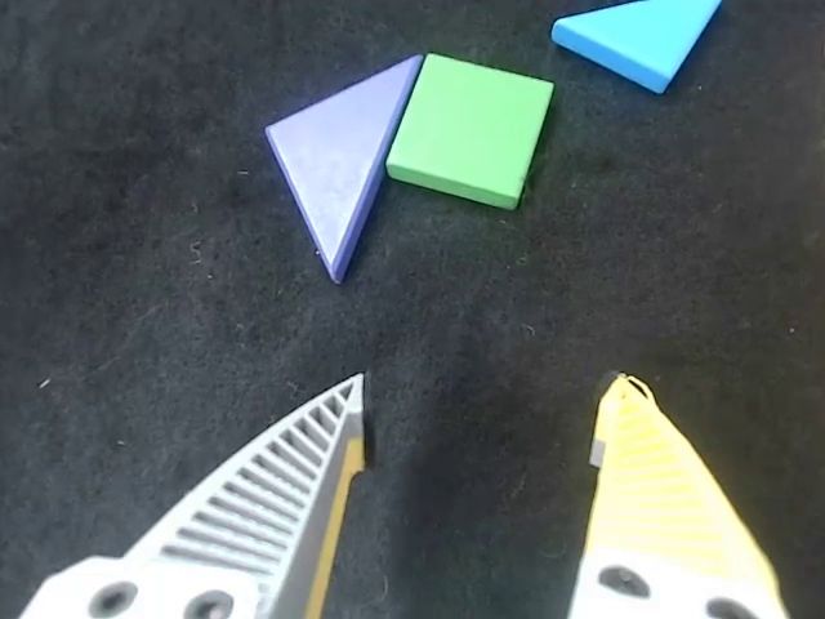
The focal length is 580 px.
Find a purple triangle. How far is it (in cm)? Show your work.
Pixel: (330, 168)
Edges: (265, 131), (384, 171)
Span in the image = sqrt((384 - 265)**2 + (171 - 131)**2) = 126 px
Real span ~ 3.6 cm
Depth = focal length * real span / span in the image = 580 * 3.6 / 126 = 16.6 cm
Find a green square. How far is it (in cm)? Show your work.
Pixel: (469, 129)
Edges: (404, 112), (536, 148)
Span in the image = sqrt((536 - 404)**2 + (148 - 112)**2) = 137 px
Real span ~ 3.7 cm
Depth = focal length * real span / span in the image = 580 * 3.7 / 137 = 15.7 cm
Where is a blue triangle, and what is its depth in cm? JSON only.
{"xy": [645, 34], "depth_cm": 16.1}
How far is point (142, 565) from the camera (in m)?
0.077
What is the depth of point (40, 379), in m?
0.164
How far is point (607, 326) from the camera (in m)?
0.155
